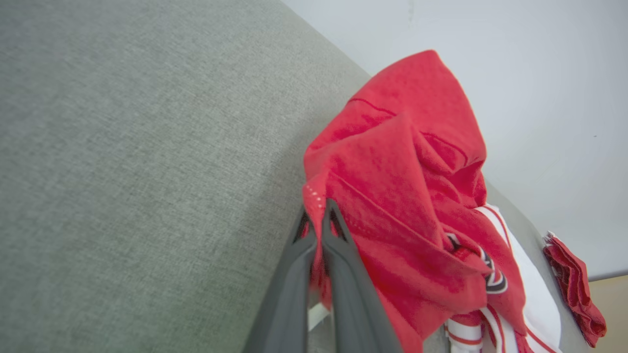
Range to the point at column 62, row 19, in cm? 12.3 cm.
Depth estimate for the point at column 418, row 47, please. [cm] 48.0 cm.
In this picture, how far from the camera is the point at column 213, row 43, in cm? 17.9 cm.
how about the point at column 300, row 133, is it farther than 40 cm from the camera No.
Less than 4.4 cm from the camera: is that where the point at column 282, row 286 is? No.
